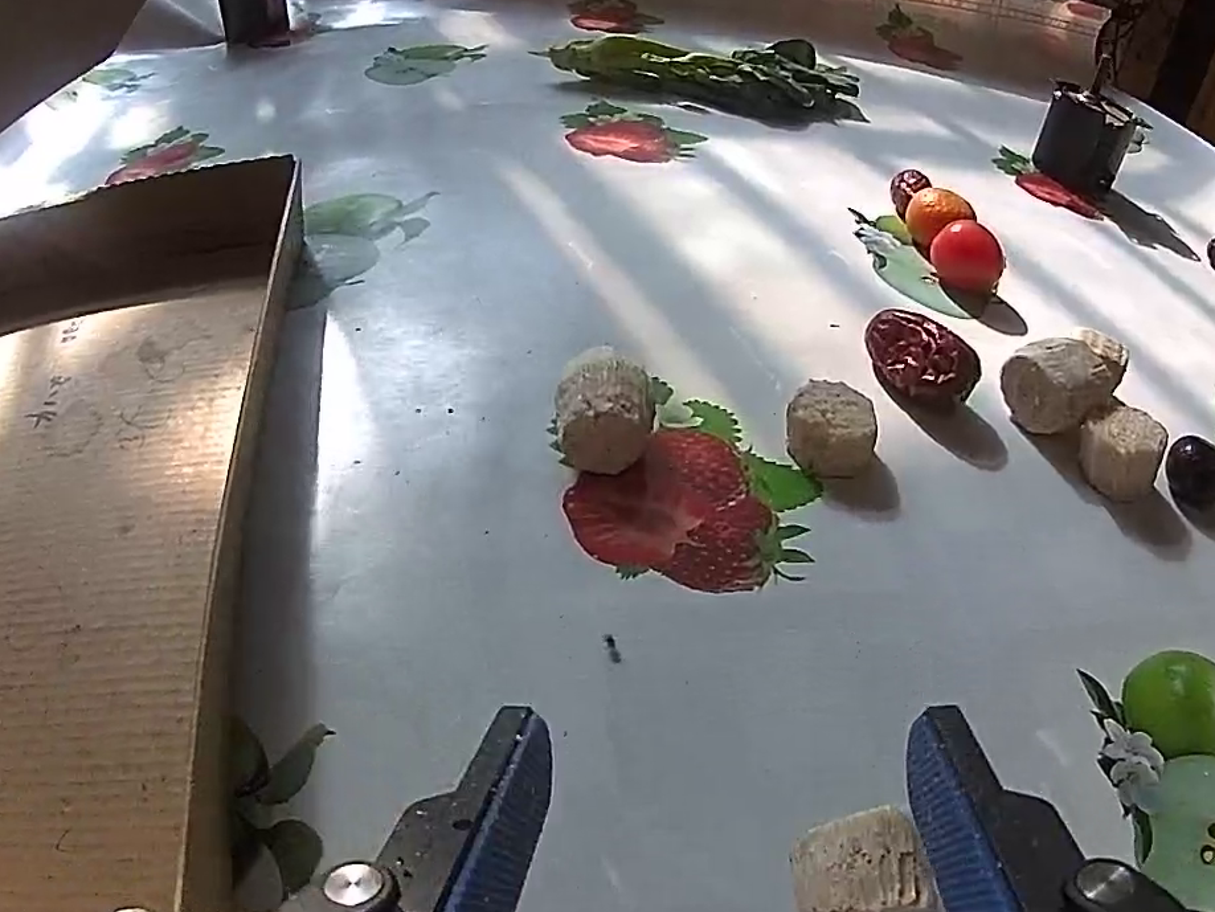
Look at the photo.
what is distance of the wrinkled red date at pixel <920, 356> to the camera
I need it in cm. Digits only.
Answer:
26.1
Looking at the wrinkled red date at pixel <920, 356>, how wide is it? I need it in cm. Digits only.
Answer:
3.0
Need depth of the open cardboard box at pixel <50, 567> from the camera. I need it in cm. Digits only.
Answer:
16.9
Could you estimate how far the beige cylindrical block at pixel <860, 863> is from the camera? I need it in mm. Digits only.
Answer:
138
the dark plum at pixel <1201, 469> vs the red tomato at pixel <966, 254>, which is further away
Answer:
red tomato
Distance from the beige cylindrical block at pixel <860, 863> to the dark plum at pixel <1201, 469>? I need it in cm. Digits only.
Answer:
20.0
